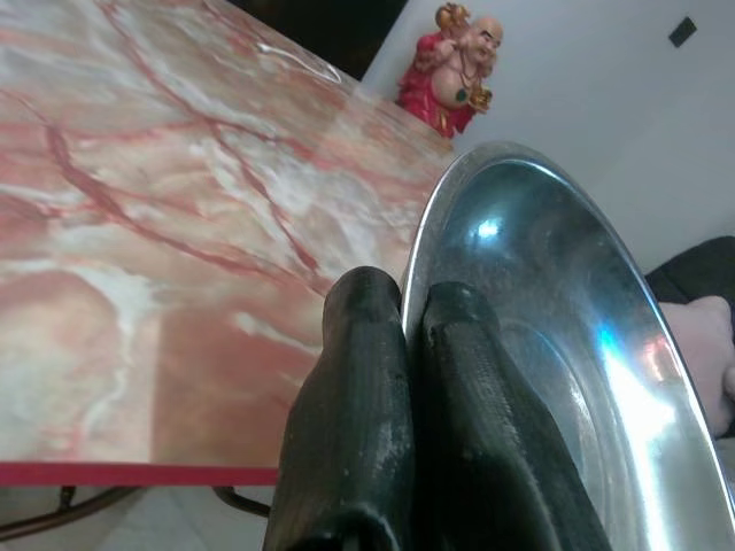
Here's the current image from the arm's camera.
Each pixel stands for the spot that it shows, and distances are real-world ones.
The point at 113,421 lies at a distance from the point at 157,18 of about 52.1 cm.
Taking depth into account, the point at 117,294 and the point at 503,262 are 18.8 cm apart.
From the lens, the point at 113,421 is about 18.9 cm away.
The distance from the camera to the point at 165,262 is 26.9 cm.
